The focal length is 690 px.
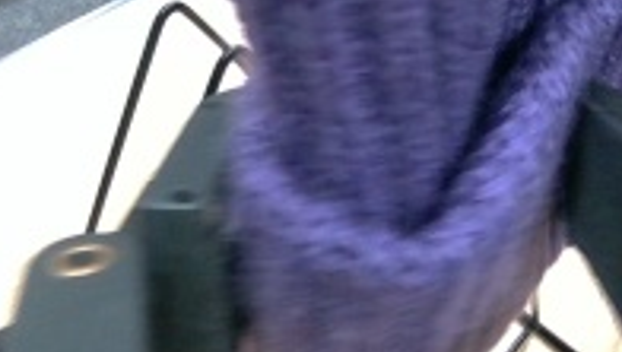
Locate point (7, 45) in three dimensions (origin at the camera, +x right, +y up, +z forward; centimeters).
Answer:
(-53.0, 23.0, 120.9)

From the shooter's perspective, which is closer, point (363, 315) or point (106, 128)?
point (363, 315)

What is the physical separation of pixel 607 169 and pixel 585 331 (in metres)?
0.275

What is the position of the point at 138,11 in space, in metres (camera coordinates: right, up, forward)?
(-0.114, 0.110, 0.450)

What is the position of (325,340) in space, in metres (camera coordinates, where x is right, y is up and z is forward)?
(0.002, -0.019, 0.082)

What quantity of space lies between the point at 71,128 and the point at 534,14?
333mm

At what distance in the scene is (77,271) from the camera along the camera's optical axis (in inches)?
2.59

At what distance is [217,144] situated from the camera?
85mm

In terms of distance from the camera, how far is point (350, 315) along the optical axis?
7.9cm

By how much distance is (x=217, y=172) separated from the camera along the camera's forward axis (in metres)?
0.078

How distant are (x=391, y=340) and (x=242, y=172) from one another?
27mm

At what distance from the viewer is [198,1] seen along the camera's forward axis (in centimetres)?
45.8

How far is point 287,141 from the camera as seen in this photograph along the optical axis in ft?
0.246

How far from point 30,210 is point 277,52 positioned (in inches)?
12.33

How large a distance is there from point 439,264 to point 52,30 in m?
1.275

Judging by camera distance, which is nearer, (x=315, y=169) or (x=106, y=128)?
(x=315, y=169)

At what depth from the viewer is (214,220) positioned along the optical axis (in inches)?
2.91

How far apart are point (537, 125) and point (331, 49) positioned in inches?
1.19

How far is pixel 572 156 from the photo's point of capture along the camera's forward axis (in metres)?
0.092

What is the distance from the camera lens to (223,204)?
2.98 inches
